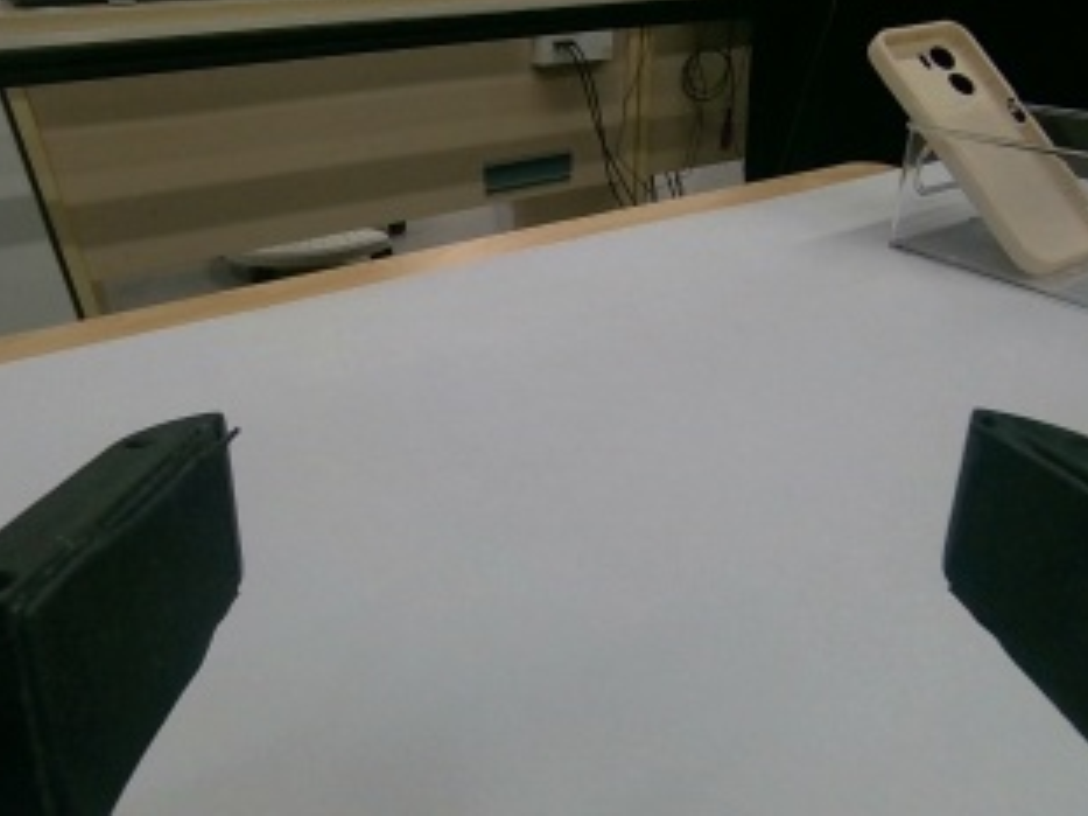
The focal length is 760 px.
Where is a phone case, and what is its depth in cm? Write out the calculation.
Pixel: (946, 85)
Edge pixels: (906, 26), (1078, 265)
Apparent size = √((1078 - 906)² + (265 - 26)²) = 294 px
Physical size ≈ 17.3 cm
Distance from the camera = focal length × physical size / apparent size = 760 × 17.3 / 294 = 44.7 cm
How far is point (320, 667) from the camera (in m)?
0.204
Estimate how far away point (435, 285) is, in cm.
44.1
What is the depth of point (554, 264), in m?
0.464
